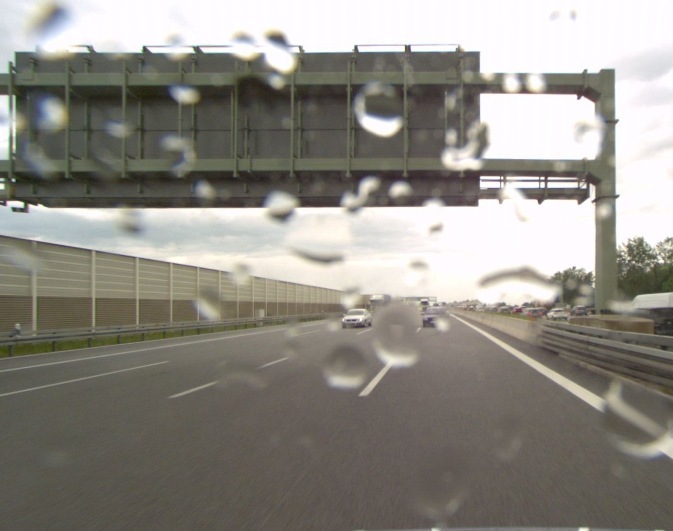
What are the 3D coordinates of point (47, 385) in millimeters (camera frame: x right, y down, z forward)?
(-6591, 2947, 12076)

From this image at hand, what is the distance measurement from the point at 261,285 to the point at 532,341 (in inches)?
1786

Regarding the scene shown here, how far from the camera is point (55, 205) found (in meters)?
20.0

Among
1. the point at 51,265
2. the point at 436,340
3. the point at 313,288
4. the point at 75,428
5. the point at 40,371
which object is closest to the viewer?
the point at 75,428

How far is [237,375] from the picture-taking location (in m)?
11.8

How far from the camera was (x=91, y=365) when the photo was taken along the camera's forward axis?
16.2 meters

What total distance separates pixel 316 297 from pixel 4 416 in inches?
2836

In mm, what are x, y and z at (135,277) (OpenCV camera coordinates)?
(-13641, 1083, 35649)

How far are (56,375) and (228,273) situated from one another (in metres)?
35.3

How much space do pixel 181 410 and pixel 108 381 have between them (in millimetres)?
5069

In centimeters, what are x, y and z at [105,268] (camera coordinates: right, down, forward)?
(-1432, 44, 3310)

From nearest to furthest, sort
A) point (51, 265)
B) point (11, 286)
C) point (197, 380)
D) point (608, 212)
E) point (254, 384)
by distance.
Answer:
1. point (254, 384)
2. point (197, 380)
3. point (608, 212)
4. point (11, 286)
5. point (51, 265)

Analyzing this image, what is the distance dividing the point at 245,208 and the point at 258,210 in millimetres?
480

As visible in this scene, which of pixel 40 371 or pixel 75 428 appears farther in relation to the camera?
pixel 40 371

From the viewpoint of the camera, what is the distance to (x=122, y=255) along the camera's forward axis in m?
34.7

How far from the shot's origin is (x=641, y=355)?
20.8 ft

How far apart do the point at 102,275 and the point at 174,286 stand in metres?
7.78

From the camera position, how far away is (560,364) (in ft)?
33.3

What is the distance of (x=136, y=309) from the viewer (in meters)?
35.3

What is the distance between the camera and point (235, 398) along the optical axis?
8.72 metres

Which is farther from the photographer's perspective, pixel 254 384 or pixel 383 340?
pixel 383 340

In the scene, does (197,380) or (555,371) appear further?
(197,380)

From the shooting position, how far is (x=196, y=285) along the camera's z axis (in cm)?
4331
